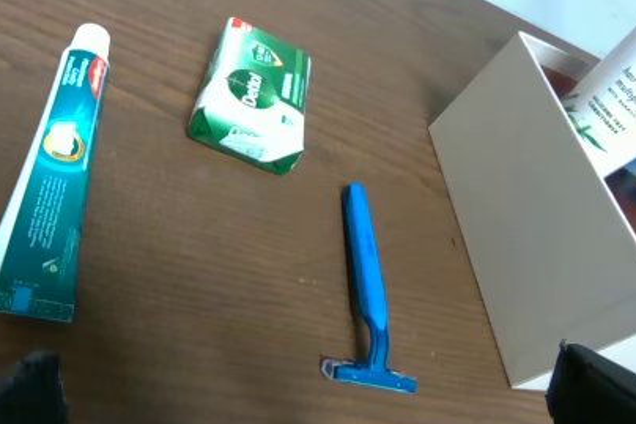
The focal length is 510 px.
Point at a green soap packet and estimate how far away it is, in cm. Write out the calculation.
Position in the image: (249, 114)
Endpoints: (207, 76), (305, 115)
Size in the image = sqrt((305 - 207)**2 + (115 - 76)**2) = 105 px
Actual size ~ 5.5 cm
Depth = focal length * actual size / size in the image = 510 * 5.5 / 105 = 26.7 cm
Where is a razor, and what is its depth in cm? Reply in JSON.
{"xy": [367, 374], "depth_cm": 21.7}
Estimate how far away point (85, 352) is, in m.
0.182
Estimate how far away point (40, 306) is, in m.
0.179
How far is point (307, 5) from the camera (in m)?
0.405
